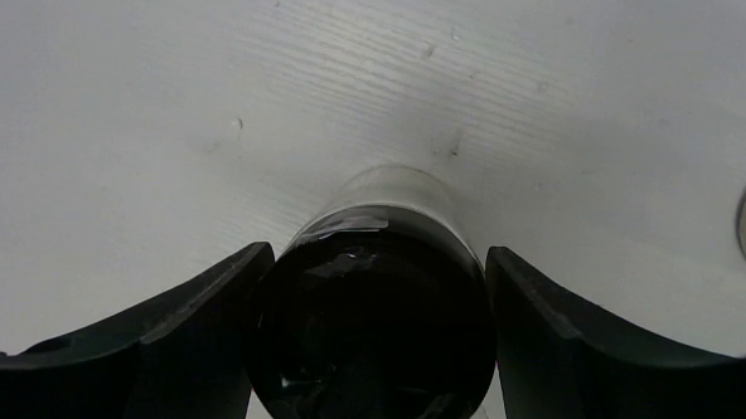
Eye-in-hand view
How far is the black-capped shaker at (372, 342) from the end of the gripper fingers?
[A] 3.9 inches [B] 16.4 inches [C] 8.0 inches [D] 1.9 inches
[D]
